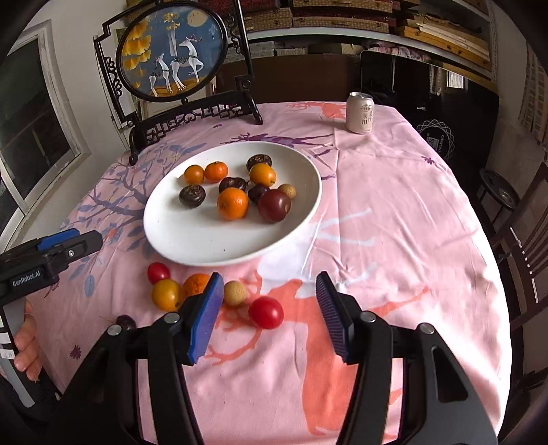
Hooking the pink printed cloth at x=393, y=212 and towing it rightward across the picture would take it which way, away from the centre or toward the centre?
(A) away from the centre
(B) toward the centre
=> (A) away from the centre
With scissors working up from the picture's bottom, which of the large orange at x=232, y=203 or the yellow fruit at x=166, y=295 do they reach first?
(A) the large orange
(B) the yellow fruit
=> (B) the yellow fruit
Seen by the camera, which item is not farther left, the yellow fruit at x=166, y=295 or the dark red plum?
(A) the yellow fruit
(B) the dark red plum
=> (B) the dark red plum
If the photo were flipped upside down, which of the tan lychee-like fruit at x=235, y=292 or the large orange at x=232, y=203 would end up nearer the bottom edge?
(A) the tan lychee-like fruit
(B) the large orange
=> (B) the large orange
